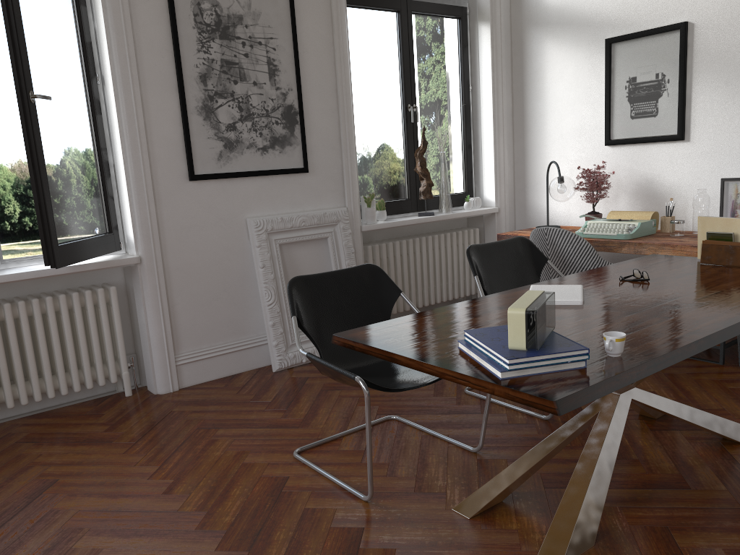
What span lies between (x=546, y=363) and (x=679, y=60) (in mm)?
3734

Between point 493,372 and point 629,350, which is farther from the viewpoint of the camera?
point 629,350

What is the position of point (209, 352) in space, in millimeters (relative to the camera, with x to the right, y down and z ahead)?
(-1075, 408, 4302)

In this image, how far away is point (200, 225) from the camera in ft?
13.7

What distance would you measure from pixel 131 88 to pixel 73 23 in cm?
48

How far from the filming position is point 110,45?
3.73 metres

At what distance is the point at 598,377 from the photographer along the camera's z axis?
5.74 ft

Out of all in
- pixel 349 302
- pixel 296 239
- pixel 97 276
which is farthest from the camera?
pixel 296 239

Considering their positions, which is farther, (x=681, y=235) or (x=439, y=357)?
(x=681, y=235)

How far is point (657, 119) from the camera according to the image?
15.7ft

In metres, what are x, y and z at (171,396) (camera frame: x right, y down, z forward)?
(-1.26, 0.67, 4.08)

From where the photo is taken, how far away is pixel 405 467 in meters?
2.92

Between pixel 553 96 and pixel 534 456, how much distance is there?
3814 mm

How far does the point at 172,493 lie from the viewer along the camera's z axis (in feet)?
9.27

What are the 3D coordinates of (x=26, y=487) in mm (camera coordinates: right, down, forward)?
(-1594, 909, 2973)

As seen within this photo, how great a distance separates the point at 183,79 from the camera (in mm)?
3972

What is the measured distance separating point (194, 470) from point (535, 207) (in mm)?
3974

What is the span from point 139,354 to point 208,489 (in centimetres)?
176

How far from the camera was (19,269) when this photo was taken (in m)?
3.67

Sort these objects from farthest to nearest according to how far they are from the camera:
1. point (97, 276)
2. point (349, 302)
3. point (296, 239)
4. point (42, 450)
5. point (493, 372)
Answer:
point (296, 239), point (97, 276), point (42, 450), point (349, 302), point (493, 372)

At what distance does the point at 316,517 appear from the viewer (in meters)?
2.56

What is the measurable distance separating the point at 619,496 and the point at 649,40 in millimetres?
3602

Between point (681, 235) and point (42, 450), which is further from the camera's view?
point (681, 235)
